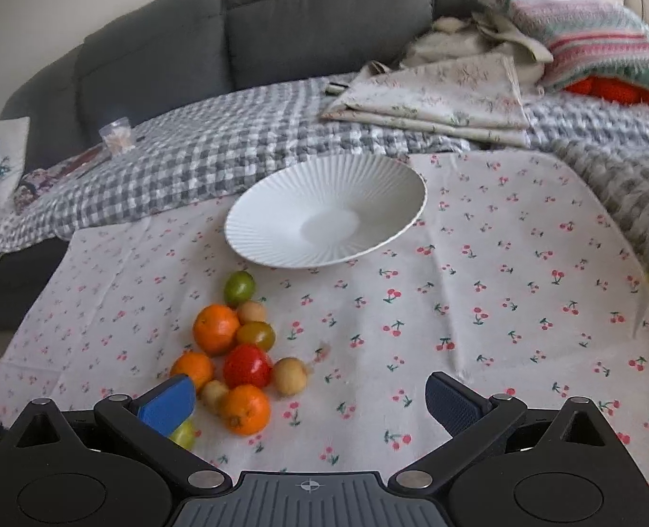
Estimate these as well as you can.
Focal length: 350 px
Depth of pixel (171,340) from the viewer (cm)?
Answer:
31.2 cm.
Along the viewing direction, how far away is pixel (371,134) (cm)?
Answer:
Its depth is about 47.7 cm.
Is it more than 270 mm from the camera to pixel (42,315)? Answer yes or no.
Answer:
yes
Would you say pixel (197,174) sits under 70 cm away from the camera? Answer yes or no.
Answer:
yes
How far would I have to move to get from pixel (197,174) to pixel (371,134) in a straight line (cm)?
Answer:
They're about 26.5 cm apart.
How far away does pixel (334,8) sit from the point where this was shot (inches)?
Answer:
Roughly 29.6 in from the viewpoint.
